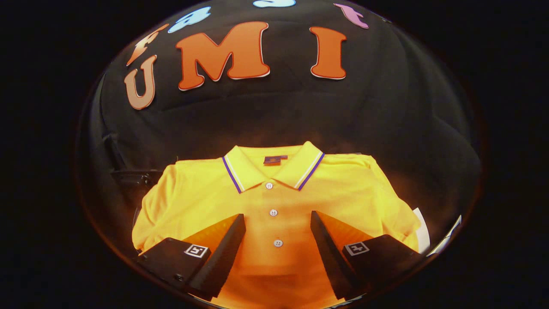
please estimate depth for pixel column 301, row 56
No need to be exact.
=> About 40 centimeters from the camera.
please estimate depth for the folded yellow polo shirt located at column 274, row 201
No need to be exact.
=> About 19 centimeters from the camera.
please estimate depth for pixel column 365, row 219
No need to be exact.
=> About 15 centimeters from the camera.
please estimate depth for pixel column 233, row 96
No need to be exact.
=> About 49 centimeters from the camera.
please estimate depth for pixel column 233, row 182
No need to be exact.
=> About 22 centimeters from the camera.
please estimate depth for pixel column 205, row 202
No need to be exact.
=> About 19 centimeters from the camera.
